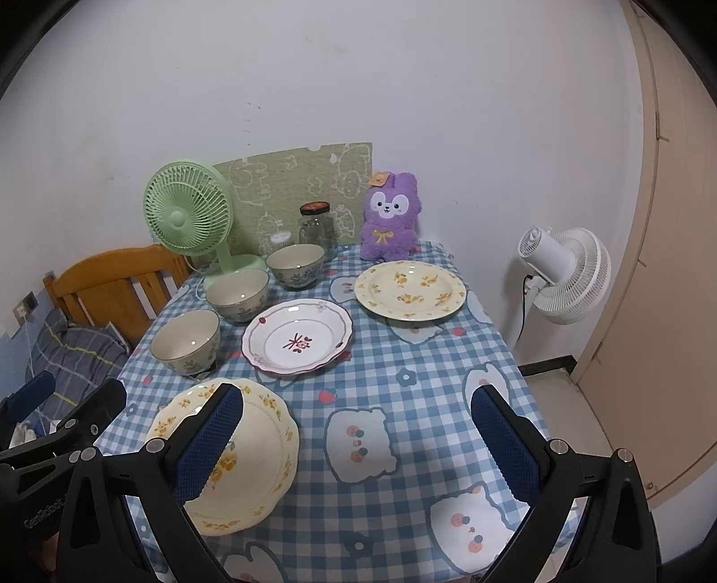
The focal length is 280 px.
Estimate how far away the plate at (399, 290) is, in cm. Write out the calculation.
Physical size ~ 20.4 cm
Edges: (355, 283), (465, 298)
Apparent size = sqrt((465 - 355)**2 + (298 - 283)**2) = 111 px
Distance = focal length * physical size / apparent size = 280 * 20.4 / 111 = 51.5 cm
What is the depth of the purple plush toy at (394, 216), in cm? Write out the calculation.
Physical size ~ 11.9 cm
Edges: (365, 214), (416, 219)
Apparent size = sqrt((416 - 365)**2 + (219 - 214)**2) = 51 px
Distance = focal length * physical size / apparent size = 280 * 11.9 / 51 = 65.3 cm
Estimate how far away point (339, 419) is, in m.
0.326
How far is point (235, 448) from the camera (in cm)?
28.5
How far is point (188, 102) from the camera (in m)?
0.461
